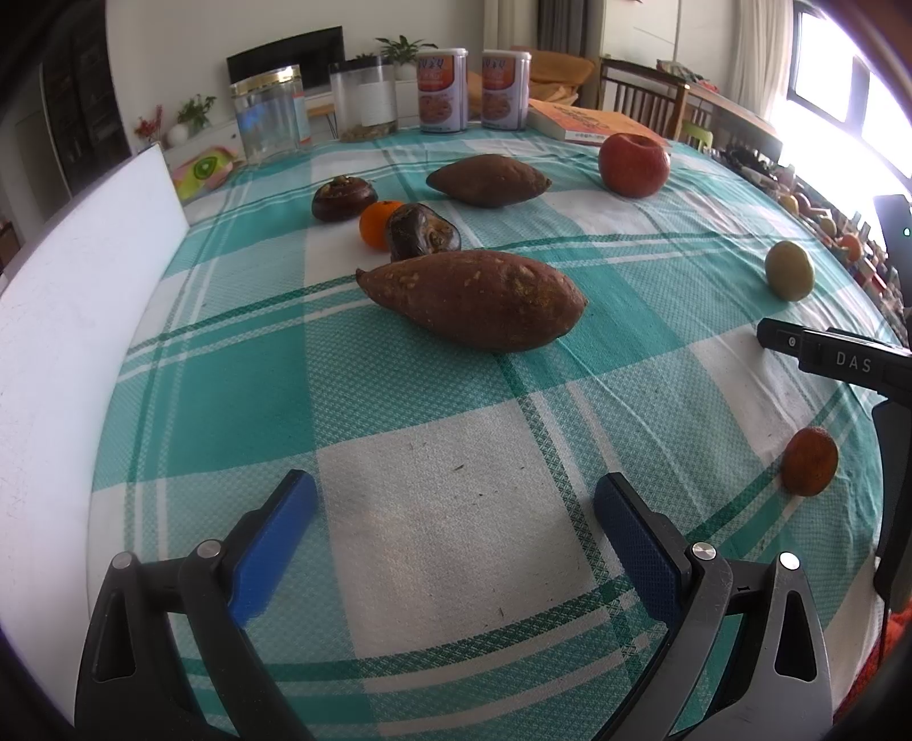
> Grasp planning: width of the sweet potato?
1.5 in
> If I drew a straight line from the sweet potato @ (473,300) to the cloth @ (456,399), how long would it be?
1.5 in
